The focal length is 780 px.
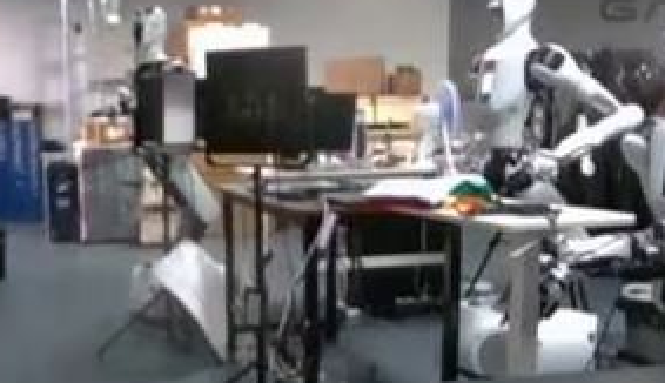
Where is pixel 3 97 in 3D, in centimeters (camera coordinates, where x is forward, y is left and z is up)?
(690.1, 307.2, 88.6)

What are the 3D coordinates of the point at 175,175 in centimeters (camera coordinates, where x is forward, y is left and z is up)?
(391.0, 81.6, 8.3)

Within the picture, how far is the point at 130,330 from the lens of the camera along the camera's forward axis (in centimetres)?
375.2

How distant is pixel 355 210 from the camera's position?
2.239m

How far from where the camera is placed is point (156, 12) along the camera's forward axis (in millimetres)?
3887

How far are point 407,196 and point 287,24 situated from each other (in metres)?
5.815

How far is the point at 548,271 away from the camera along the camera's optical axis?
2.252 meters

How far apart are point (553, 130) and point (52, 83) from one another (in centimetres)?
532.8

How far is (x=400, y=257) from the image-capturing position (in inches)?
167.69

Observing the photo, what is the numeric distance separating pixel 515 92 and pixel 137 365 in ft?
6.146

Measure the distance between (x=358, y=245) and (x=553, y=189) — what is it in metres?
1.583

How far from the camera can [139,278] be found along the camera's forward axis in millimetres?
4069

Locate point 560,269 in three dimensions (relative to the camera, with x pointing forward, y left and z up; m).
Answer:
(2.220, -0.606, -0.217)

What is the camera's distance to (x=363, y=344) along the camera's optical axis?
360.3 cm

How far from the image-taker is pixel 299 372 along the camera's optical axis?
2.602 m

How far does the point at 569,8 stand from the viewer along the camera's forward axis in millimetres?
7912

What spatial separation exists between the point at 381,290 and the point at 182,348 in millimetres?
1299
